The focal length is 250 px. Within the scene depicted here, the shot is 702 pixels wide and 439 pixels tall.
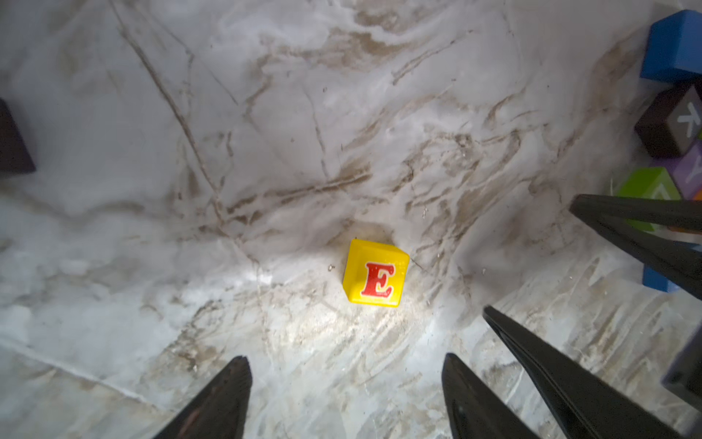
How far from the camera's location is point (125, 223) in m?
0.12

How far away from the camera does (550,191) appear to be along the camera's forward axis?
0.16 m

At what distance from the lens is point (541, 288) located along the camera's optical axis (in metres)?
0.18

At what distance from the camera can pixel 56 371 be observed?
123mm

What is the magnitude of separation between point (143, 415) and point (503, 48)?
0.911 ft

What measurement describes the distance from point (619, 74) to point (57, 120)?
30.7 cm

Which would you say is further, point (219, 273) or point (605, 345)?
point (605, 345)

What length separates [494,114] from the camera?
14.6 cm

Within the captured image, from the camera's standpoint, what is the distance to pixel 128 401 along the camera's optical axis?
0.13 metres

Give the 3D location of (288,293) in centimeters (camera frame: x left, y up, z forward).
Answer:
(3.3, -3.5, 14.0)

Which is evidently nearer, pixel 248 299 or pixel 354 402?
pixel 248 299

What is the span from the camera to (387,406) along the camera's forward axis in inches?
6.58

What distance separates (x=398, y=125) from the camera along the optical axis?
136 millimetres

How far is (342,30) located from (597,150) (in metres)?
0.18

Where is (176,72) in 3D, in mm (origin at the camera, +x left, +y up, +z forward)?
(77, 66, 112)

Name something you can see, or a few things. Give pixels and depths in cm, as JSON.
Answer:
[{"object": "marble table", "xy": [189, 152], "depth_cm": 11.8}]

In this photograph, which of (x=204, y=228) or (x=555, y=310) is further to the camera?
(x=555, y=310)

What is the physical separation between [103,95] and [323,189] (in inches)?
4.04
